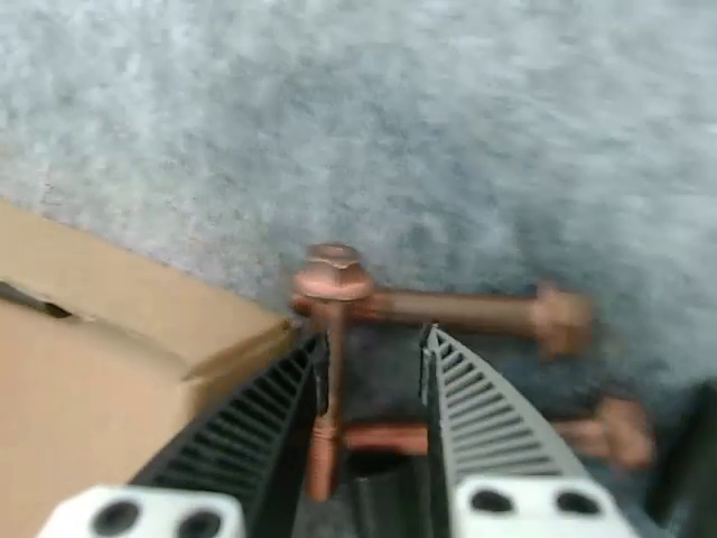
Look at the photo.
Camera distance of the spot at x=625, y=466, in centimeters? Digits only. 11.3
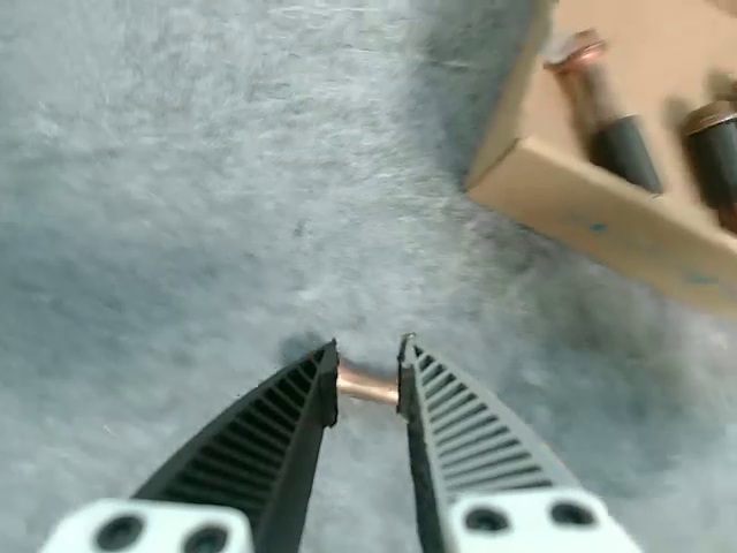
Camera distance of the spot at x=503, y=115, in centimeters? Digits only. 19.5
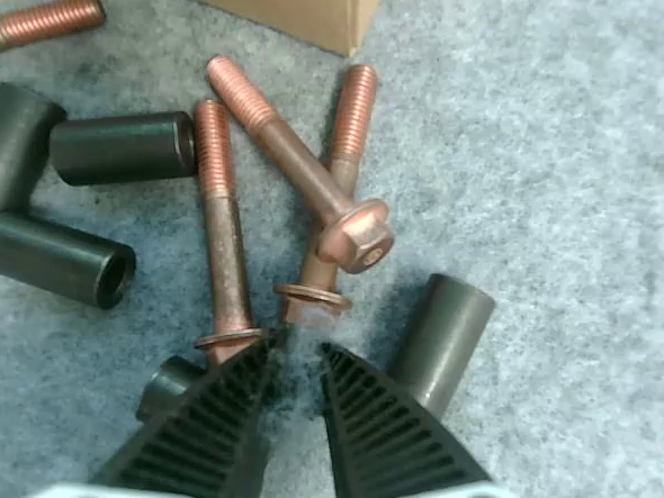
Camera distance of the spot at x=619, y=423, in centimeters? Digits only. 13.1
